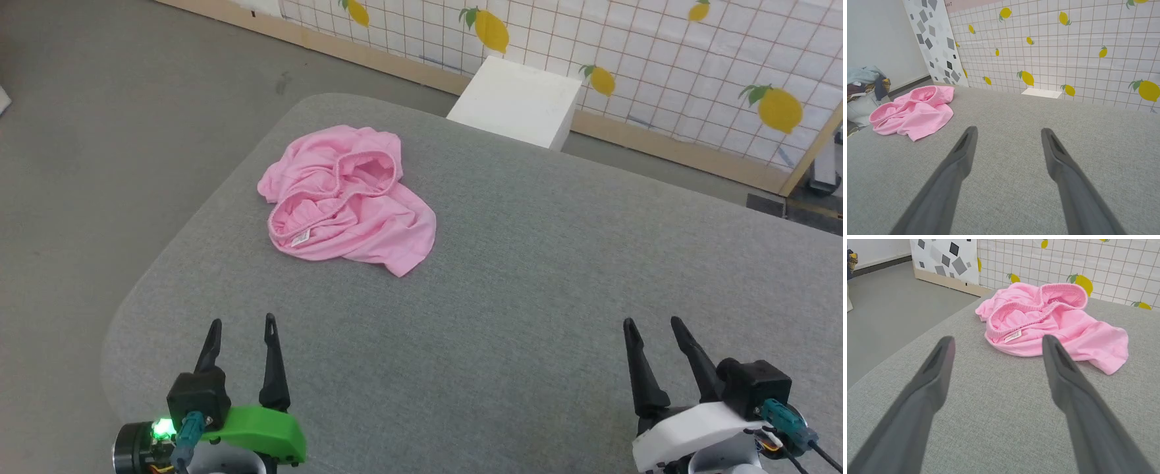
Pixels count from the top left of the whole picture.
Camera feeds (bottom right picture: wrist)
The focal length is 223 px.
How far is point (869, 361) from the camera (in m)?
0.889
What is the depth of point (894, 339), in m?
1.011
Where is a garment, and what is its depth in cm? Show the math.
Pixel: (1051, 324)
Opposite edges: (978, 306), (1128, 336)
Size in pixels = sqrt((1128 - 978)**2 + (336 - 306)**2) = 153 px
Real size ~ 25.0 cm
Depth = focal length * real size / size in pixels = 223 * 25.0 / 153 = 36.4 cm
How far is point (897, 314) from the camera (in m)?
1.206
